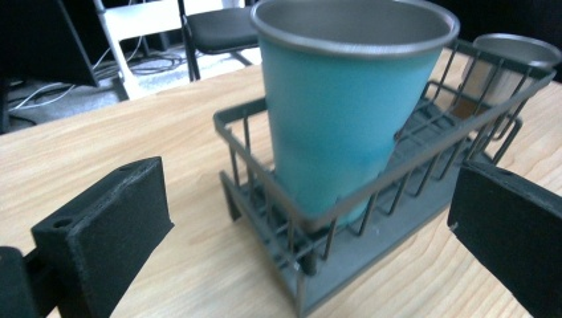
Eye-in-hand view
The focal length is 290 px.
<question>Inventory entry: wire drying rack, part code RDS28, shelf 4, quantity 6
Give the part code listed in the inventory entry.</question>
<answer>RDS28</answer>
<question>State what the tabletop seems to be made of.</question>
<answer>Light wood or wood laminate</answer>
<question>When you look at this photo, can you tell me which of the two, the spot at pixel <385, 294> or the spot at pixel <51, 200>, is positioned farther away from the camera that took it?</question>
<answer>The spot at pixel <51, 200>.</answer>
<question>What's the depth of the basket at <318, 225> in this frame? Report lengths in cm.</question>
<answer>11.5 cm.</answer>
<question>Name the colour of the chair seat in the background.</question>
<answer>The chair seat is black.</answer>
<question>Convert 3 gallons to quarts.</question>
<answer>12 quarts</answer>
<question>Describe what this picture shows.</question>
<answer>A teal tumbler with a metal rim and a silver metal cup stand in a dark grey rack on a wooden table, with black gripper fingers on either side and a chair in the background.</answer>
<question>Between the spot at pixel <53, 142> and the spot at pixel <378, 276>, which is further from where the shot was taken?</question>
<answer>The spot at pixel <53, 142>.</answer>
